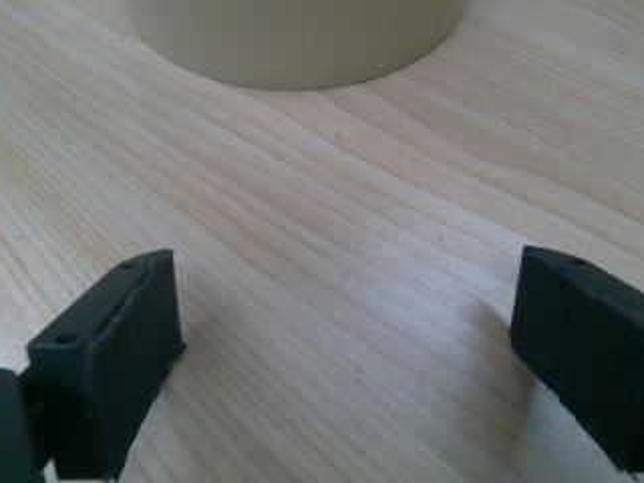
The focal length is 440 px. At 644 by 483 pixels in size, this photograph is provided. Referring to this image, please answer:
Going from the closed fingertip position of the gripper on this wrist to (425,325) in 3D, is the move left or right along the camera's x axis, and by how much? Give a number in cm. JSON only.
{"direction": "right", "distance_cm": 1.9}

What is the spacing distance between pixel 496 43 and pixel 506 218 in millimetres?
74

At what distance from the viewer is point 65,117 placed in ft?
0.438

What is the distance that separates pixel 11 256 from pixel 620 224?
16.1 cm

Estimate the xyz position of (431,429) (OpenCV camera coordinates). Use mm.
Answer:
(23, 40, 93)

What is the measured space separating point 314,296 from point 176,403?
0.129ft

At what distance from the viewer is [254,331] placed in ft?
0.336

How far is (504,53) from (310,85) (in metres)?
0.069

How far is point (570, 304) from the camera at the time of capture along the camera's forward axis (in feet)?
0.242

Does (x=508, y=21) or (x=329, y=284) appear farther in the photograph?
(x=508, y=21)

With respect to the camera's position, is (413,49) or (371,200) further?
(413,49)

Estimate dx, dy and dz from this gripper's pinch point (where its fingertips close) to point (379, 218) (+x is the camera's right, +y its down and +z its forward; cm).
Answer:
(1.0, -1.3, 0.6)

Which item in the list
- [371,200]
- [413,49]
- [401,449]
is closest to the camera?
[401,449]

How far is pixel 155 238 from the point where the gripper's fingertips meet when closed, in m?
0.050

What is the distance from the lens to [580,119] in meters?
0.138

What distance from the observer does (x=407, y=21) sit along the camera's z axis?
0.134 metres

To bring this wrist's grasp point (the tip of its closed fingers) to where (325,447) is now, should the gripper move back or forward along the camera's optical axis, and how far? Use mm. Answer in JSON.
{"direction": "back", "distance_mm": 22}

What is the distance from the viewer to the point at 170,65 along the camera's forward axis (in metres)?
0.146

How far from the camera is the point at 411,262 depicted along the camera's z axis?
112 millimetres

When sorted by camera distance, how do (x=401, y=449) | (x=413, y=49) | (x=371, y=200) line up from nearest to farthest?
(x=401, y=449) < (x=371, y=200) < (x=413, y=49)

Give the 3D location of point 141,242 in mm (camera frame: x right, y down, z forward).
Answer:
(-47, 0, 113)

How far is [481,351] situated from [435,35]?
105mm

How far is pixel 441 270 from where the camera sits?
4.39 inches

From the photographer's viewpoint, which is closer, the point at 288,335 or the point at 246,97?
the point at 288,335

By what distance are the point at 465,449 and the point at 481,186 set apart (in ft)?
0.227

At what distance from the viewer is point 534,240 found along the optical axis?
4.59 inches

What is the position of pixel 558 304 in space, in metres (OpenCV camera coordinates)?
(0.041, 0.011, 0.076)
